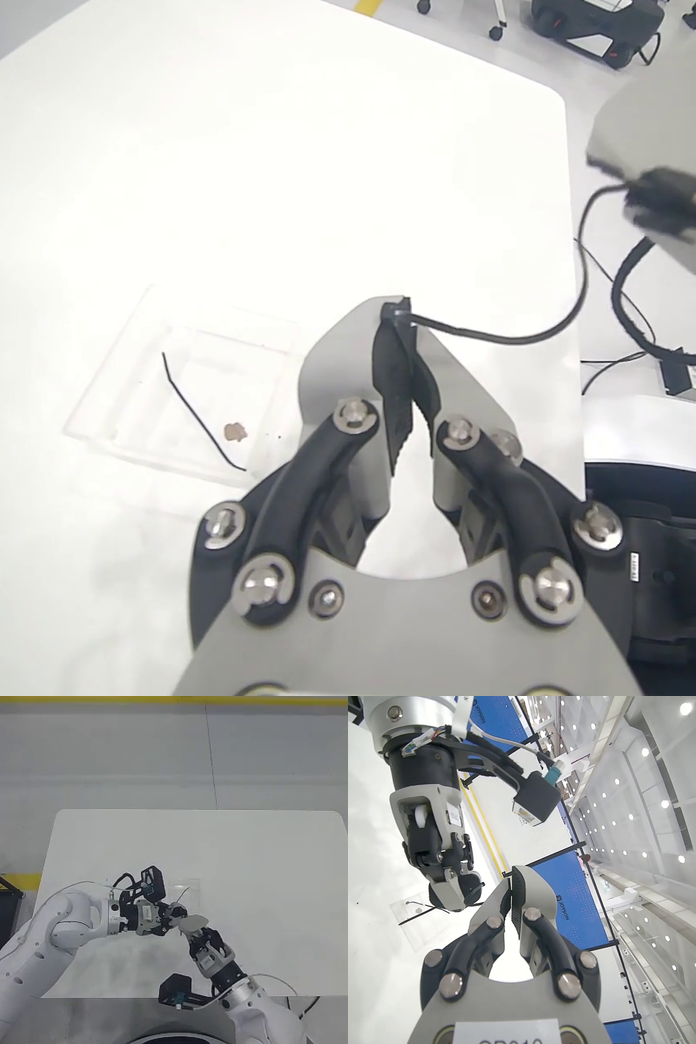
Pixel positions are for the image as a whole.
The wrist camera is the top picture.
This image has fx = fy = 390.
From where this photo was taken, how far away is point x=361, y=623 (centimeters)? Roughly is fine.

6 cm.

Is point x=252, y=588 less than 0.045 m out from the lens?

No.

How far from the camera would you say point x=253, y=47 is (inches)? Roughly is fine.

17 in.

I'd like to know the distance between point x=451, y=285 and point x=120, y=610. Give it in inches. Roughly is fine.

12 in.

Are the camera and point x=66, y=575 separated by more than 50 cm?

No.

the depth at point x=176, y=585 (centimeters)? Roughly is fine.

22 cm.

